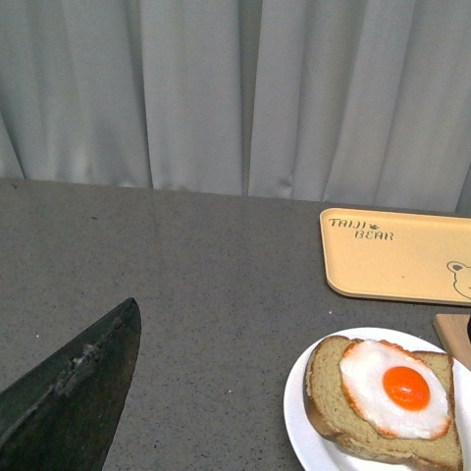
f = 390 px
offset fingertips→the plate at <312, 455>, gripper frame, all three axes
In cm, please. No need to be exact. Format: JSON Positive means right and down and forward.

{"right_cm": 3, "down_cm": 24, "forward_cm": 11}

